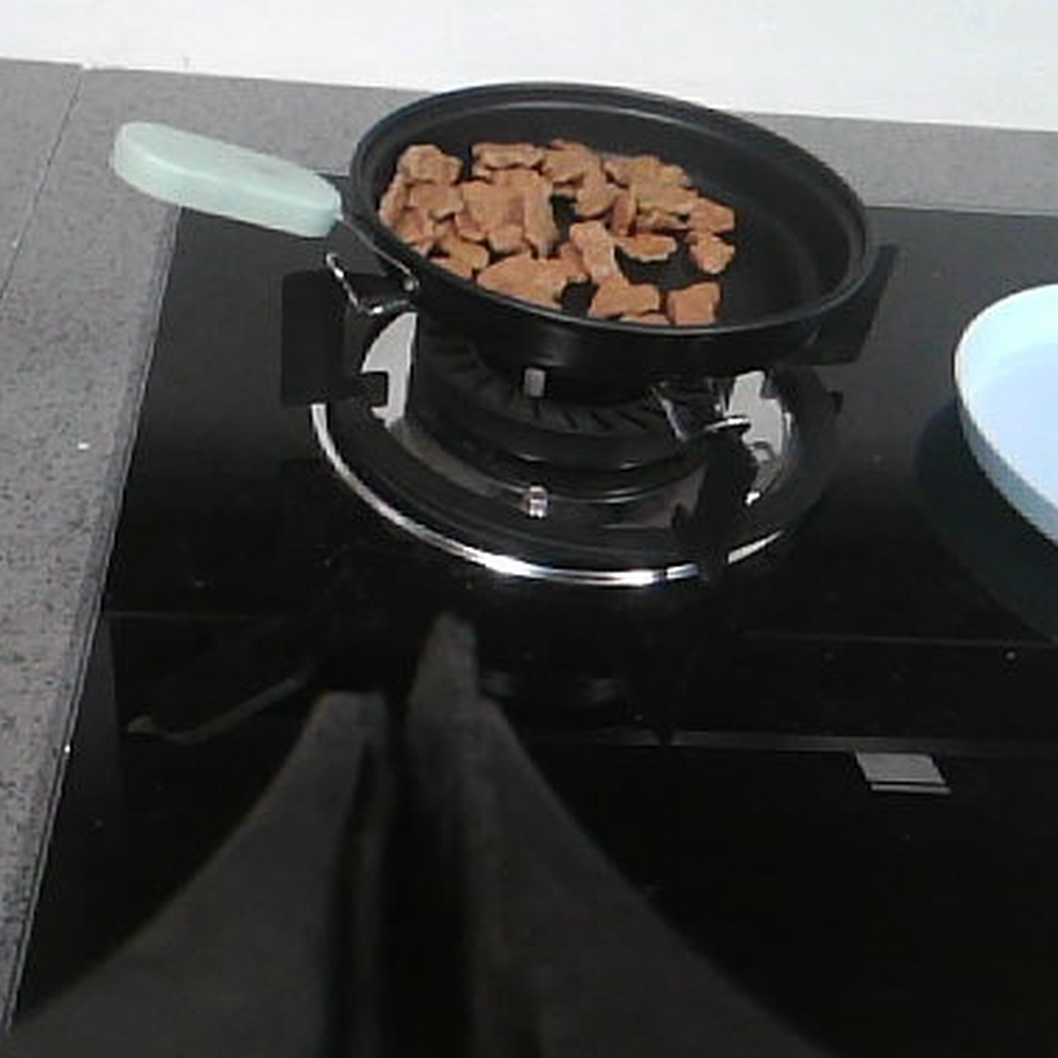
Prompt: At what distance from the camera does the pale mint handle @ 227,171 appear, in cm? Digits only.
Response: 36.1

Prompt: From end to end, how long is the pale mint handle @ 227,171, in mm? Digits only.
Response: 63

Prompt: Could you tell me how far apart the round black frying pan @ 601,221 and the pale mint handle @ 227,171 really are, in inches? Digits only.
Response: 5.8

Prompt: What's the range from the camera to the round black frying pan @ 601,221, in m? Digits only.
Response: 0.456

